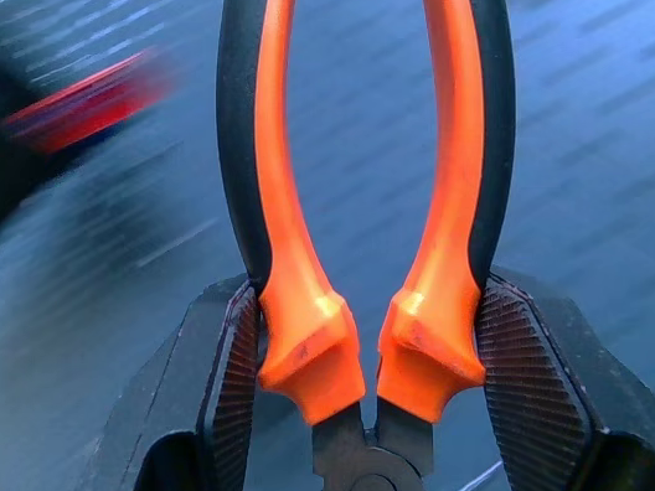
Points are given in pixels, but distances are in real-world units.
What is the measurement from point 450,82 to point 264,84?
0.031 meters

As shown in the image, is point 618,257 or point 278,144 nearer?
point 278,144

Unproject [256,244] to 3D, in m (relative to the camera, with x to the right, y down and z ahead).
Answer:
(-0.013, 0.000, 0.085)

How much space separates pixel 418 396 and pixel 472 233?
0.030 m

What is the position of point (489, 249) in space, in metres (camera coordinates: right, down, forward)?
(0.028, 0.001, 0.085)

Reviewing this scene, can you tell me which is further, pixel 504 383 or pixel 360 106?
pixel 360 106

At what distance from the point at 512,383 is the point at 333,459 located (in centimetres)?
3.5

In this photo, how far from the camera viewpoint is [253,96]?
0.080 m

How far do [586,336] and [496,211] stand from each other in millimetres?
25

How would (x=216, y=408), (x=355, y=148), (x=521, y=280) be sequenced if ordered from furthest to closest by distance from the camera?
1. (x=355, y=148)
2. (x=521, y=280)
3. (x=216, y=408)

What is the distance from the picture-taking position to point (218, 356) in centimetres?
7.0

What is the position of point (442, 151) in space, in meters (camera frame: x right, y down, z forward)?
(0.020, -0.017, 0.086)

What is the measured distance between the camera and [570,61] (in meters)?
0.202

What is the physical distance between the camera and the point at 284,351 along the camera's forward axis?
84 mm

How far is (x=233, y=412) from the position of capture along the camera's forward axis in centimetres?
7.1

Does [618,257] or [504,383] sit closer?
[504,383]

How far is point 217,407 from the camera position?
0.209 ft

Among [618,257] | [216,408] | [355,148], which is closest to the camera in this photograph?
[216,408]

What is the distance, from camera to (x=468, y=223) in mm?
84

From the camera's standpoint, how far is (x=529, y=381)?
73mm

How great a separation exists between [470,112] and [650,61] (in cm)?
15.8

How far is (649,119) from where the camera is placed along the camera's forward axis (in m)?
0.187
